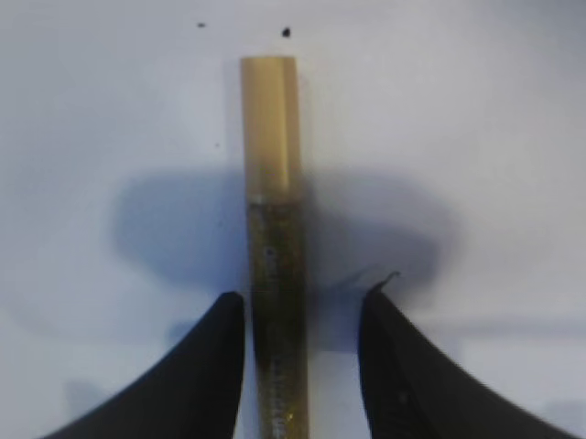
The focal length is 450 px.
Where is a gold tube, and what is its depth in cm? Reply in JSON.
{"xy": [269, 78], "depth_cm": 9.4}
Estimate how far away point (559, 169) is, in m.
0.104
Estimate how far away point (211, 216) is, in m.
0.116
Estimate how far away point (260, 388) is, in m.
0.118
